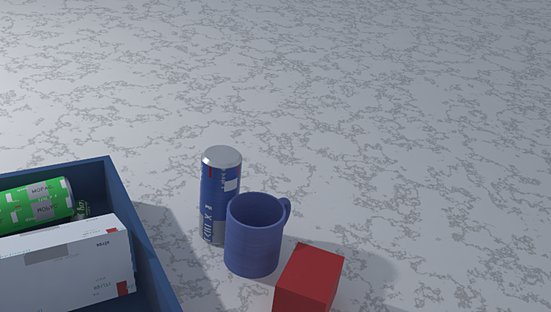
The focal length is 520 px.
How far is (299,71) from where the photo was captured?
1264 millimetres

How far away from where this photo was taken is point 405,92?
1.223m

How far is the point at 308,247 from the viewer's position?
2.126 feet

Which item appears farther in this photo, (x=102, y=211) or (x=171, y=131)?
(x=171, y=131)

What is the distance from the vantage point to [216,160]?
659 millimetres

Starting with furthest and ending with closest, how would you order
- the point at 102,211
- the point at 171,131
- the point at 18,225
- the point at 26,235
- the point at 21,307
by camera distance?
1. the point at 171,131
2. the point at 102,211
3. the point at 18,225
4. the point at 26,235
5. the point at 21,307

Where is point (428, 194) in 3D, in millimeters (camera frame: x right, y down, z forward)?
(257, 65, 881)

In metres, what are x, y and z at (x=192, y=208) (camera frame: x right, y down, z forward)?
(-0.124, 0.078, 0.786)

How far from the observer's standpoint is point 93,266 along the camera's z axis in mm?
575

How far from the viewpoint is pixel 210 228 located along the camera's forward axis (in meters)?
0.708

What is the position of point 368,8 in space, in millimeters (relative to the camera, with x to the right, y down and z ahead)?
(316, -501, 1778)

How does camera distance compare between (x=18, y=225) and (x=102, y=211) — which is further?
(x=102, y=211)

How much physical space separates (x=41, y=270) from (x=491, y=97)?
1065 mm

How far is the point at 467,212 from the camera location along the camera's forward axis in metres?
0.849

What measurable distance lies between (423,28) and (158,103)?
3.180ft

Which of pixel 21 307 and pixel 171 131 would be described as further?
pixel 171 131

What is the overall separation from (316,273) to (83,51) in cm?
87.7

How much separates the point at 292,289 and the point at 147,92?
639 mm

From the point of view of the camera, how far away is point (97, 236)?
1.877ft

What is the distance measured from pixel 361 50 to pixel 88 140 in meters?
0.804

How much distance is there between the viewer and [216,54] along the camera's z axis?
1.295m

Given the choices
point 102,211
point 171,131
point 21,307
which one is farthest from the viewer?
point 171,131

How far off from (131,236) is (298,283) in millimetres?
217
